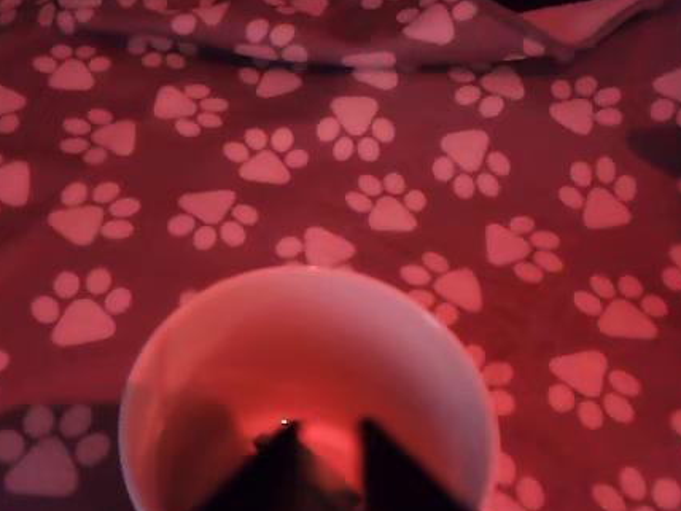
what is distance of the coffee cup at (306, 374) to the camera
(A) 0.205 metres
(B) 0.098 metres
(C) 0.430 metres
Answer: A
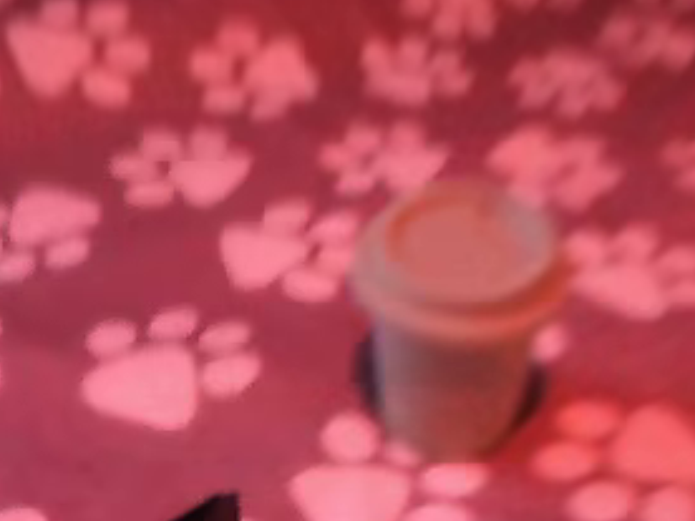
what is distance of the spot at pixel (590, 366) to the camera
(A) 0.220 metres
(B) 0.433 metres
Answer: A
